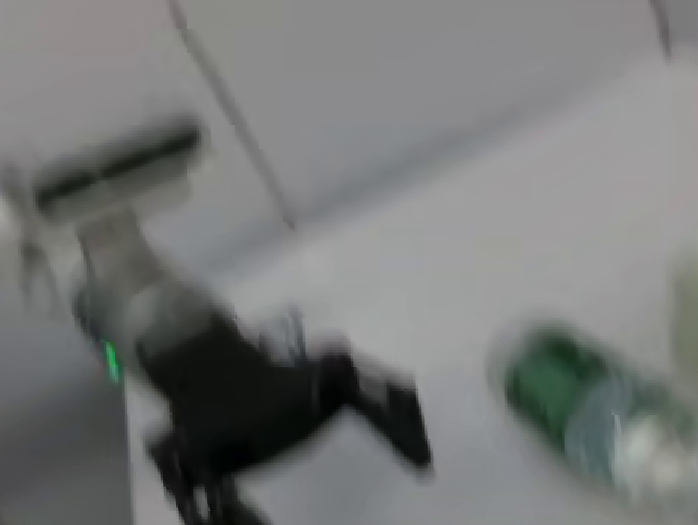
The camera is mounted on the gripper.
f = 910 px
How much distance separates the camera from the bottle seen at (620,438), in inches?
Maybe 17.8 inches.
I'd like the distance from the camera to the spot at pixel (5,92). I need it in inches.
It's roughly 31.4 inches from the lens.
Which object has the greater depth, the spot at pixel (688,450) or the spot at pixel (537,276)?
The spot at pixel (537,276), it's more distant.
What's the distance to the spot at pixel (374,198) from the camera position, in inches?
Maybe 35.8 inches.
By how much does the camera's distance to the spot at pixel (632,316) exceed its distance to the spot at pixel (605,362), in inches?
The spot at pixel (632,316) is 4.8 inches farther back.
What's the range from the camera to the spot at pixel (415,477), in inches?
Somewhere near 21.4 inches.
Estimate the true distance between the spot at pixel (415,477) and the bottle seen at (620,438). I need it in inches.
My estimate is 5.5 inches.
